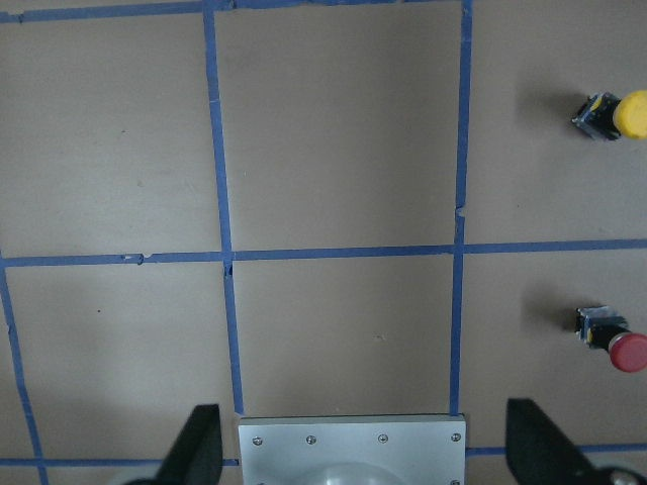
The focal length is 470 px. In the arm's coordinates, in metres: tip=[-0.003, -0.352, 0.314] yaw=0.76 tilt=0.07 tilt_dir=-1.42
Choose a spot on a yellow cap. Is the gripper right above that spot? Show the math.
Yellow cap: pixel (630, 115)
Going straight down, the gripper lands at: (350, 245)
Gap right in the picture ≈ 0.223 m
Gap up in the picture ≈ 0.116 m
Picture right, in the arm's axes = (cos(yaw), sin(yaw)) = (cos(0.76), sin(0.76)) = (0.725, 0.689)
Picture up, in the arm's axes = (-sin(yaw), cos(yaw)) = (-0.689, 0.725)
Move = gap right · picture right + gap up · picture up = 0.223 · (0.725, 0.689) + 0.116 · (-0.689, 0.725) = (0.082, 0.238) m
Target = tip + move = (-0.003, -0.352) + (0.082, 0.238) = (0.079, -0.114) m
Distance to move = √(0.082² + 0.238²) = 0.252 m
Lined up (within 0.02 m)? 0.252 ≥ 0.02, so no
